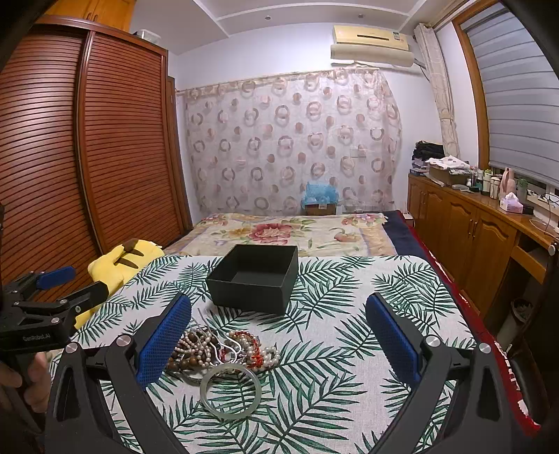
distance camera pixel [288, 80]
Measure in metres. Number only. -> 1.77
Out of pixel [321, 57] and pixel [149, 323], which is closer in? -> pixel [149, 323]
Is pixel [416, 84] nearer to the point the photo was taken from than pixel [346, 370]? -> Nope
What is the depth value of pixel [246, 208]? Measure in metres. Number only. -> 2.36
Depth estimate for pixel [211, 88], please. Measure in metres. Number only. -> 1.87
